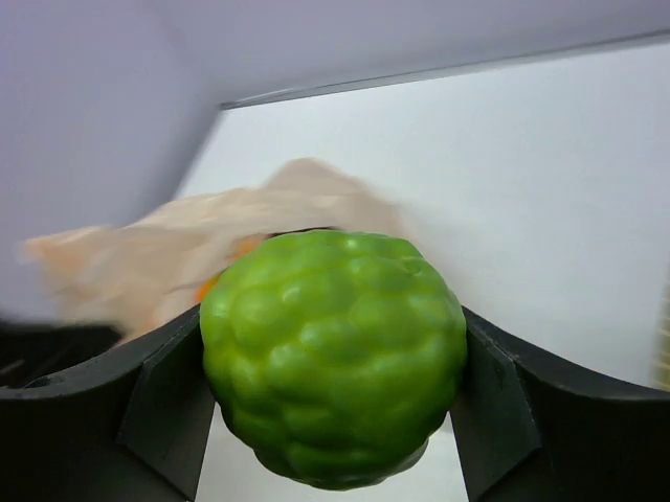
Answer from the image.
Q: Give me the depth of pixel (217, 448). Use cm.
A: I'd estimate 47.7 cm.
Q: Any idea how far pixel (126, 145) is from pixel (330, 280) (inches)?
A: The distance is about 34.0 in.
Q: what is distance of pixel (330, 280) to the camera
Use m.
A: 0.098 m, roughly.
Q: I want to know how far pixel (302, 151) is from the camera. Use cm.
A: That's 69.2 cm.
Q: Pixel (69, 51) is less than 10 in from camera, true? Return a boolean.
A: false
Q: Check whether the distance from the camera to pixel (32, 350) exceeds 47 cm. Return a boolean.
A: false
